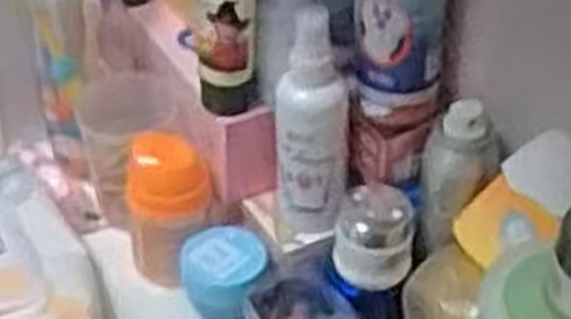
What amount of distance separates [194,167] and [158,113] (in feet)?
0.174

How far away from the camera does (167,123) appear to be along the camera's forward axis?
2.304ft

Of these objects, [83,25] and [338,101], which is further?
[83,25]

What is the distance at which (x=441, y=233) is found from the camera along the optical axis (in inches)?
24.65

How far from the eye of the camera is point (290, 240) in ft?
2.227

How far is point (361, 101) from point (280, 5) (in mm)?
71

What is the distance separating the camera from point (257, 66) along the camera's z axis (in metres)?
0.648

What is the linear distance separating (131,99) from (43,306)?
145 millimetres

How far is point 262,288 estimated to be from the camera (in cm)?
66.9

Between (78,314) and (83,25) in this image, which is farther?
(83,25)

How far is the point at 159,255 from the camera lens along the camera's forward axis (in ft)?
2.281

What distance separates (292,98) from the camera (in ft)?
2.071

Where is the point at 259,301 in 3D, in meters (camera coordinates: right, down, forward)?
(-0.015, 0.080, 0.667)

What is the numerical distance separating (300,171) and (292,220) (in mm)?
34

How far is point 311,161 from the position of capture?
651mm

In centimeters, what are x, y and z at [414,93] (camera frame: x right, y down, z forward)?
(7.1, -3.7, 65.0)

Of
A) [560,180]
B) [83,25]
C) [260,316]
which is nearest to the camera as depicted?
[560,180]

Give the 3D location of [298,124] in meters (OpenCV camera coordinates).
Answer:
(0.007, -0.019, 0.638)

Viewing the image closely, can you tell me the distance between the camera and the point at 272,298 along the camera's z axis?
666mm

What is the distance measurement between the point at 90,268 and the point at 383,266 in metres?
0.173

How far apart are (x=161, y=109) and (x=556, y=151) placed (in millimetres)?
243

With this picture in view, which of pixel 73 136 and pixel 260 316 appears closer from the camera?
pixel 260 316

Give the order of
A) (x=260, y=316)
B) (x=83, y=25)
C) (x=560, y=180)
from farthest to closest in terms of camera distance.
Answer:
(x=83, y=25) → (x=260, y=316) → (x=560, y=180)
